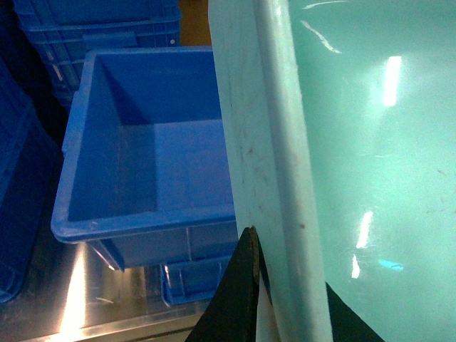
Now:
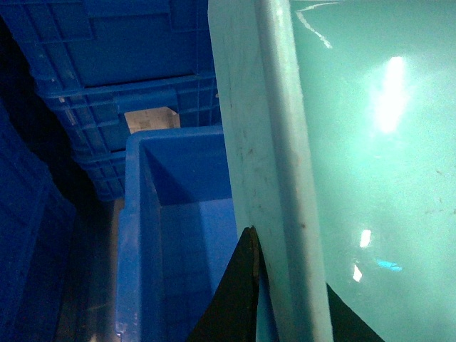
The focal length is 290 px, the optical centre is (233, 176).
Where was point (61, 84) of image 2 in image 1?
[39, 20]
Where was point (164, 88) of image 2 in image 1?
[124, 30]
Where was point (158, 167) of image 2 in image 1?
[113, 83]
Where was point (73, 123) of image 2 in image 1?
[51, 59]
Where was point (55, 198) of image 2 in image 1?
[39, 129]
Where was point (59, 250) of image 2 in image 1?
[41, 173]
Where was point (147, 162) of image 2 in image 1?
[104, 76]
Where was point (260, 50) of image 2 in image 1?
on the gripper
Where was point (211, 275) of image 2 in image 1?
[157, 174]
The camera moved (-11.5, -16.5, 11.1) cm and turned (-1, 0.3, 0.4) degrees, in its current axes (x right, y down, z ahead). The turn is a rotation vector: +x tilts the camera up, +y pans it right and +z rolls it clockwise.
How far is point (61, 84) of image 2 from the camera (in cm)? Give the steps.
Same point in image 1: (39, 20)
Lens distortion: small
With the camera's turn undone = (39, 20) rotated by (1, -0.3, -0.4) degrees = (34, 14)
Disparity in y = 14 - 84 = -70 px
Pixels from centre = 14 - 176 = -162 px
Depth = (focal length × move down - pixels from centre × move ahead) / disparity = (290 × (-16.5) - (-162) × 11.1) / (-70) = (-4785 - (-1798.2)) / (-70) = -2986.8 / (-70) = 42.7 cm
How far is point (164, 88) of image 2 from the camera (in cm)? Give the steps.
Same point in image 1: (124, 30)
Lens distortion: small
With the camera's turn undone = (124, 30) rotated by (1, -0.3, -0.4) degrees = (120, 24)
Disparity in y = 24 - 88 = -64 px
Pixels from centre = 24 - 176 = -152 px
Depth = (focal length × move down - pixels from centre × move ahead) / disparity = (290 × (-16.5) - (-152) × 11.1) / (-64) = (-4785 - (-1687.2)) / (-64) = -3097.8 / (-64) = 48.4 cm
